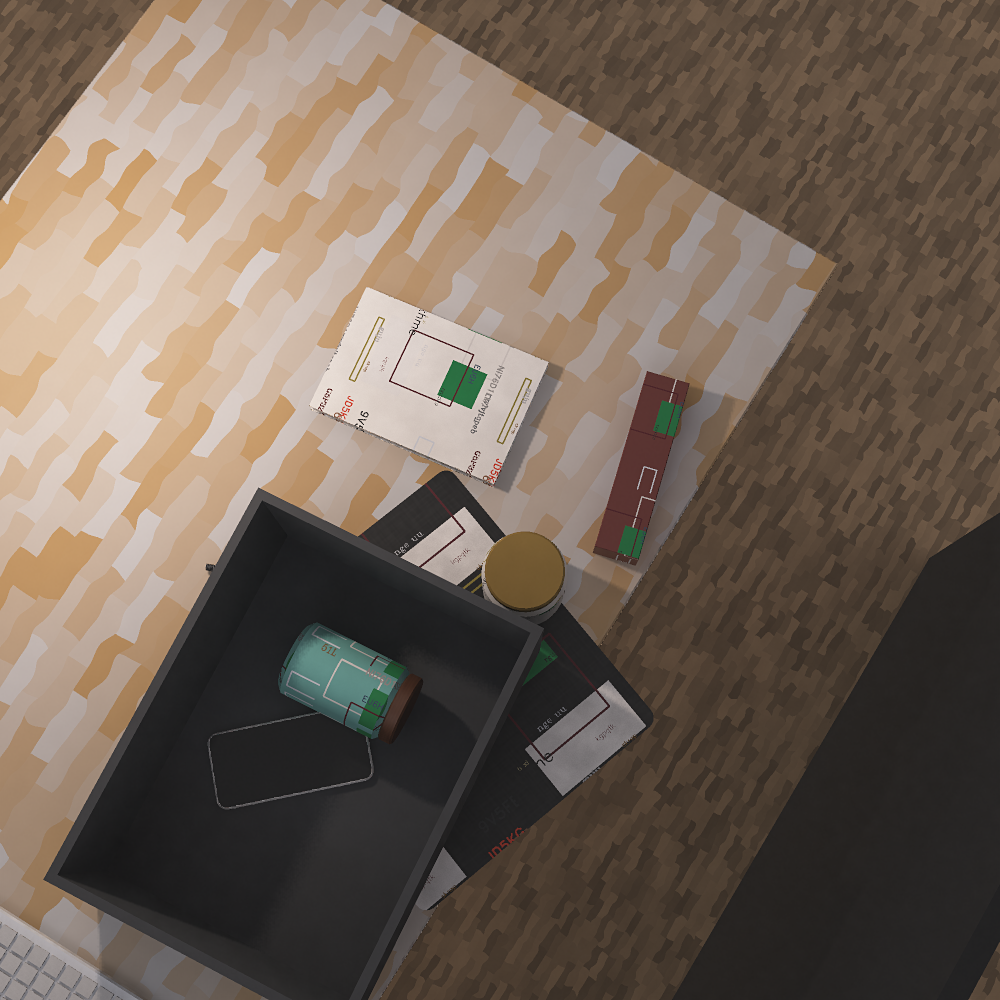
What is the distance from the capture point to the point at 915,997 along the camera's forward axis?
115.0 cm

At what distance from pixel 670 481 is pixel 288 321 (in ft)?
1.474

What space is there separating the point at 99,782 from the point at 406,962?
100.1cm

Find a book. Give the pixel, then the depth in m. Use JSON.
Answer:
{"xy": [429, 386], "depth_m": 1.562}

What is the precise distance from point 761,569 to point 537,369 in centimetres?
88.0

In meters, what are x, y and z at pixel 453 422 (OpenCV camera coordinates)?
(-0.049, -0.082, 1.554)

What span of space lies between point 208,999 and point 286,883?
0.133 metres

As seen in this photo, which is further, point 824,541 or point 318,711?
point 824,541

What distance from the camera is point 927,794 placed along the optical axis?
1.479 metres

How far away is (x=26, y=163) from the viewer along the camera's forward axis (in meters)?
2.482

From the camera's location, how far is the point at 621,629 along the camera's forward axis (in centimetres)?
230.2

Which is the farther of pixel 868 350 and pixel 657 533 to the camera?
pixel 868 350

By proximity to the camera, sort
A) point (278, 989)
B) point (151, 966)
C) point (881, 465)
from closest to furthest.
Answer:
1. point (278, 989)
2. point (151, 966)
3. point (881, 465)

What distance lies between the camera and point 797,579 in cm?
231.9

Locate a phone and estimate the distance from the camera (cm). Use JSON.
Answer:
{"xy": [286, 759], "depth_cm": 148.0}

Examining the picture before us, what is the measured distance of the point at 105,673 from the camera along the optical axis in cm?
151.1

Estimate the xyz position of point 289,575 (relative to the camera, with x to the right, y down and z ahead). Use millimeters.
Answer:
(-220, 79, 1530)

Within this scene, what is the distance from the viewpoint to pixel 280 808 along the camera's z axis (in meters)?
1.477

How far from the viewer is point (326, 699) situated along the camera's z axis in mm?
1428
